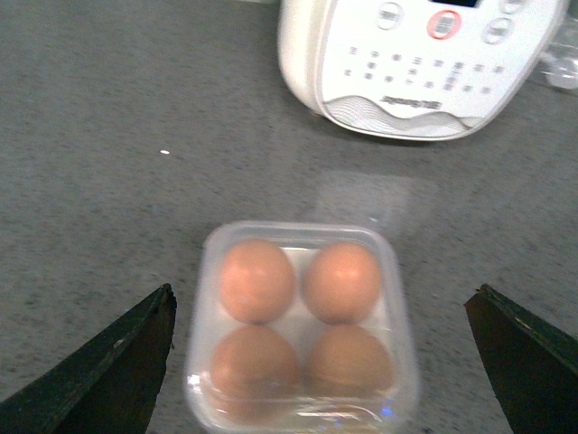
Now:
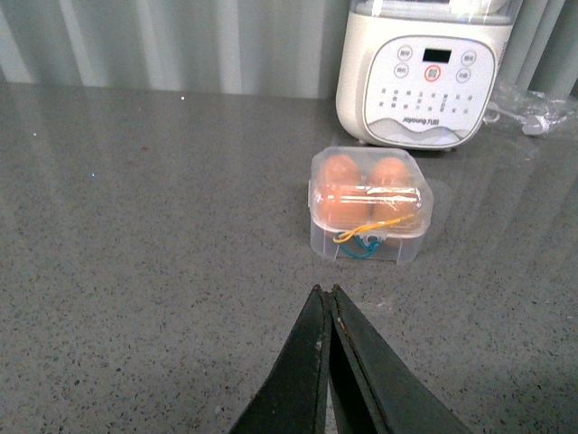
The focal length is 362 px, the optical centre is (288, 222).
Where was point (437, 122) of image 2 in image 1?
[437, 105]
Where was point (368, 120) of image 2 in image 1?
[324, 97]
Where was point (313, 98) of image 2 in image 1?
[253, 2]
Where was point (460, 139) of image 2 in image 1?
[467, 129]
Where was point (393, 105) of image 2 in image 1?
[368, 75]
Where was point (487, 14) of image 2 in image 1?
out of view
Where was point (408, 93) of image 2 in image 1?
[396, 58]
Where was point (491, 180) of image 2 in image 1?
[501, 197]
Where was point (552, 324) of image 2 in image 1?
out of view
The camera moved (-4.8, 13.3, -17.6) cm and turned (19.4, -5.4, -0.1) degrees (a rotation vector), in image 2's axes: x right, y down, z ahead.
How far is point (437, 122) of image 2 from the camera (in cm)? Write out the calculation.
Match in image 1: (437, 105)
Lens distortion: small
With the camera's turn undone = (437, 105) rotated by (-19.4, 5.4, 0.1) degrees = (470, 230)
Shift in y = 230 - 122 = 108 px
Pixels from centre = 230 - 222 = 8 px
Depth = (focal length · move down - pixels from centre · move ahead) / shift = (362 · 13.3 - 8 · (-17.6)) / 108 = (4814.6 - (-140.8)) / 108 = 4955.4 / 108 = 45.9 cm
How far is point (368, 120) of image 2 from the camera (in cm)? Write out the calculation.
Match in image 1: (324, 97)
Lens distortion: small
With the camera's turn undone = (324, 97) rotated by (-19.4, 5.4, 0.1) degrees = (356, 224)
Shift in y = 224 - 120 = 104 px
Pixels from centre = 224 - 222 = 2 px
Depth = (focal length · move down - pixels from centre · move ahead) / shift = (362 · 13.3 - 2 · (-17.6)) / 104 = (4814.6 - (-35.2)) / 104 = 4849.8 / 104 = 46.6 cm
